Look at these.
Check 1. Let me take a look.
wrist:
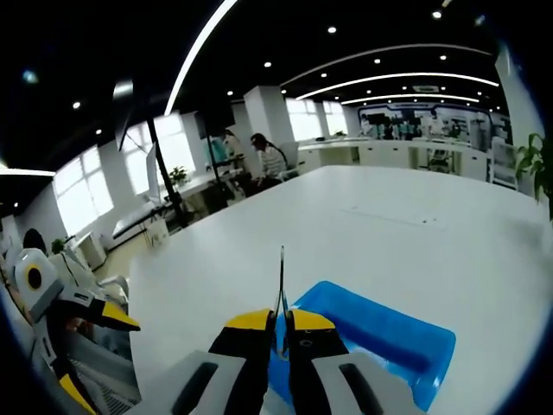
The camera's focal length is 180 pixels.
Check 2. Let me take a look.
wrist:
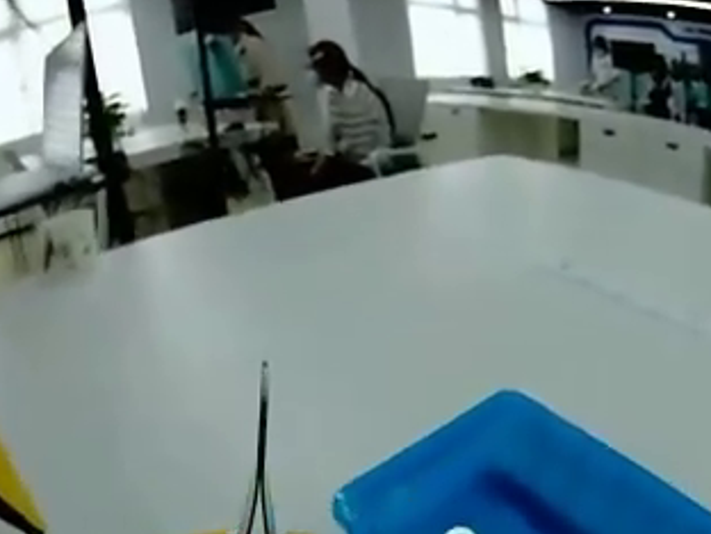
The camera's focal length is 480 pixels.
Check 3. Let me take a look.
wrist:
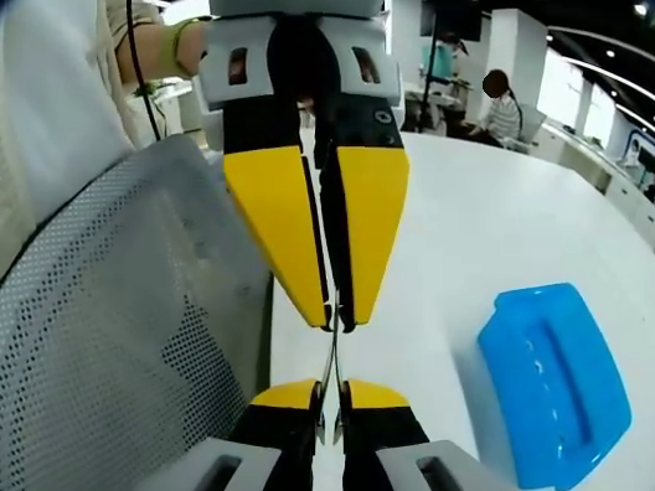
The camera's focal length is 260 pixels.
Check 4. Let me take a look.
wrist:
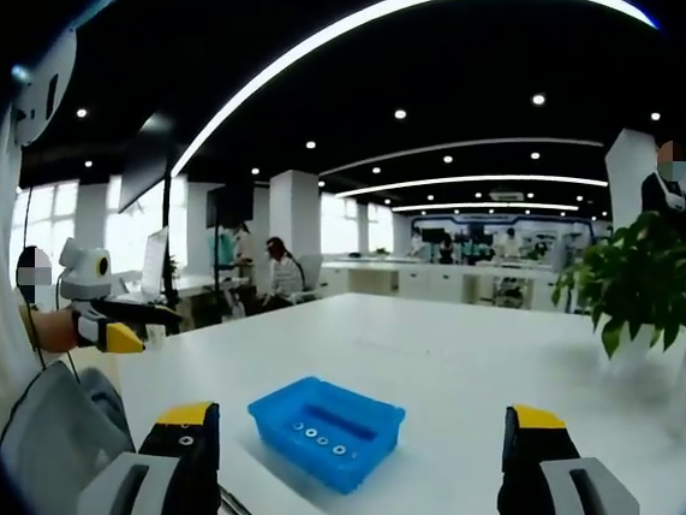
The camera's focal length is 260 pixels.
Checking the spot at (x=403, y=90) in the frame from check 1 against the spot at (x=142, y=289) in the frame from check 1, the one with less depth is the spot at (x=142, y=289) in the frame from check 1.
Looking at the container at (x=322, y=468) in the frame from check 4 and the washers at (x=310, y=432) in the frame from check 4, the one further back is the washers.
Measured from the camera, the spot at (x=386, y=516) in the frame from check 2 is 20.3 cm away.
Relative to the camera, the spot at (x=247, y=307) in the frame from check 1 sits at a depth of 24.9 cm.
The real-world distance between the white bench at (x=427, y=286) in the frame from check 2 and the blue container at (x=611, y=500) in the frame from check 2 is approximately 31.9 cm.
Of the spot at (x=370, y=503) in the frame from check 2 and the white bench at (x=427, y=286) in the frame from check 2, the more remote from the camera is the white bench at (x=427, y=286) in the frame from check 2.
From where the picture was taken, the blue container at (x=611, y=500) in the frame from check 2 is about 19.2 cm away.
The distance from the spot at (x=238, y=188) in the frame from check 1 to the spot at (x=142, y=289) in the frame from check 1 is 226.7 cm.
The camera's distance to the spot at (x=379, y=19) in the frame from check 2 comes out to 392.4 cm.
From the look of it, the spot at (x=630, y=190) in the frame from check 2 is 87.7 cm from the camera.
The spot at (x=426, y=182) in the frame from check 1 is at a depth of 52.5 cm.
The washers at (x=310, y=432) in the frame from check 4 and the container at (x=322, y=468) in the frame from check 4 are 10.0 cm apart.
